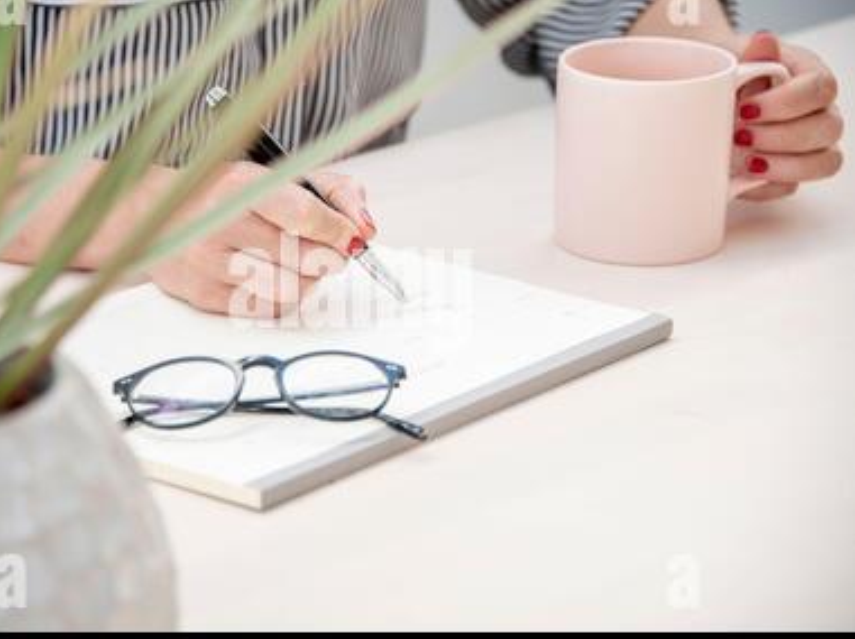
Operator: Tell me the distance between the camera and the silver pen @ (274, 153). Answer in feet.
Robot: 4.7 ft.
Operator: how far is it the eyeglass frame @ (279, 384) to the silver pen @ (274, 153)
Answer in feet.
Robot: 0.6 ft.
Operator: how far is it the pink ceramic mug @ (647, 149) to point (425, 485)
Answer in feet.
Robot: 1.0 ft.
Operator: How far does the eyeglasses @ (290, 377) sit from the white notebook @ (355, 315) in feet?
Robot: 0.3 ft.
